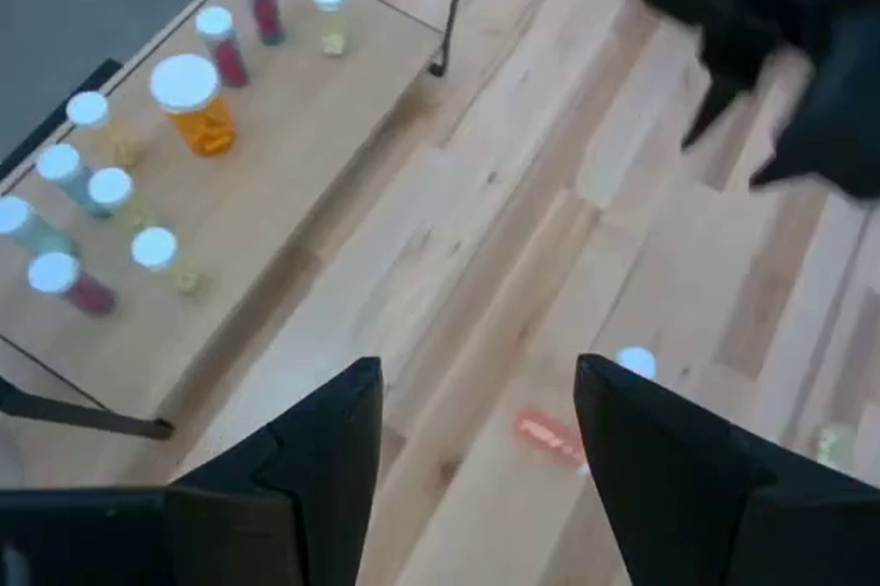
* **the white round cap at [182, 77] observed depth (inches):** 14.8
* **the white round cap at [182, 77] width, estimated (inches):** 1.8
